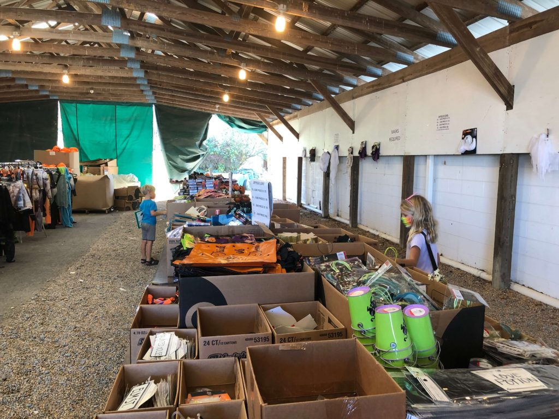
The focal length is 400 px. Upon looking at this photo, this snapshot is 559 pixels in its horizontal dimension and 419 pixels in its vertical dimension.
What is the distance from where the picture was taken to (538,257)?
4191mm

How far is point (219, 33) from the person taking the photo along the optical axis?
25.1 ft

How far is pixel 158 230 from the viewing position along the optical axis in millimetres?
8766

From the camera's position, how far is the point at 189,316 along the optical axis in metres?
1.96

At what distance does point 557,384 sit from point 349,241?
236 cm

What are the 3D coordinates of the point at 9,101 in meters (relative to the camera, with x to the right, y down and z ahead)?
(-8.98, -3.60, 13.35)

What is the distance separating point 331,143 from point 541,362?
28.1 feet

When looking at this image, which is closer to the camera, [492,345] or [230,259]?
[492,345]

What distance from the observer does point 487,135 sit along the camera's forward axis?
4.61m

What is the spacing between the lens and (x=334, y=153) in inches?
369

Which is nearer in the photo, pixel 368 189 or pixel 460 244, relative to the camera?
pixel 460 244

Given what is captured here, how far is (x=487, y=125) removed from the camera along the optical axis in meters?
4.61

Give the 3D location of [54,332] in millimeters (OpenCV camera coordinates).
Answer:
(-1903, 1043, 3400)

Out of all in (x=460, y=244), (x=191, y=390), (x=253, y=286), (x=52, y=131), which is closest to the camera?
(x=191, y=390)

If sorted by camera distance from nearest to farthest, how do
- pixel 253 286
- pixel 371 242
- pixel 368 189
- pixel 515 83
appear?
1. pixel 253 286
2. pixel 371 242
3. pixel 515 83
4. pixel 368 189

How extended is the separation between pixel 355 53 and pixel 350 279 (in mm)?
4791

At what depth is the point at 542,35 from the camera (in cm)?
390

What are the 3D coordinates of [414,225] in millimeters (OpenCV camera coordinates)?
(1001, 116, 2986)

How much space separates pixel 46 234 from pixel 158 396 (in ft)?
25.2

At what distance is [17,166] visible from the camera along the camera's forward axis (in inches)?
306

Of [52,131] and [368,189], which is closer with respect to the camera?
[368,189]

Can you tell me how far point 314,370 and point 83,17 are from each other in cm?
687

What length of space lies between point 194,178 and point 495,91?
19.2 feet
